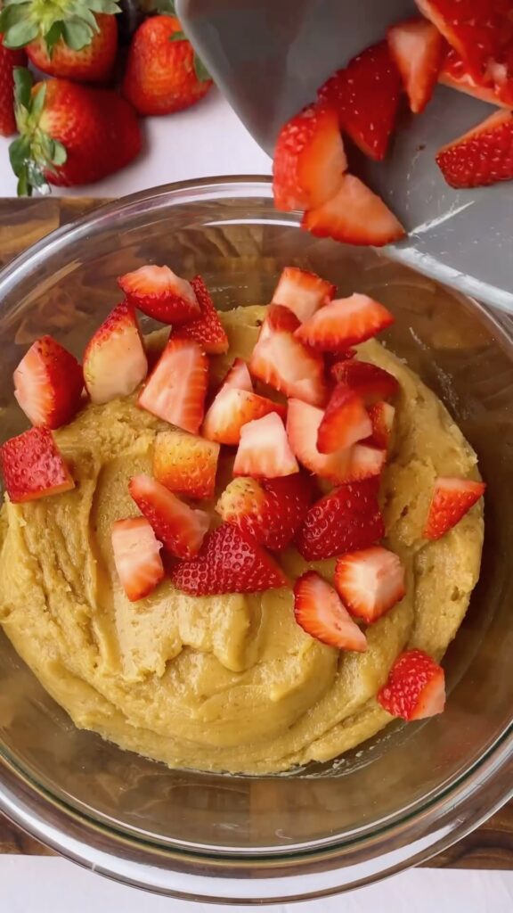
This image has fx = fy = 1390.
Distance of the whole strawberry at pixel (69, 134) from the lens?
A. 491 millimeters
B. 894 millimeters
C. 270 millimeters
A. 491 millimeters

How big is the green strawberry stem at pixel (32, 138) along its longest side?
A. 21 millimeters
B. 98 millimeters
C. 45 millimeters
C. 45 millimeters

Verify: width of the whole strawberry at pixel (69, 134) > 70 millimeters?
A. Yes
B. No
B. No

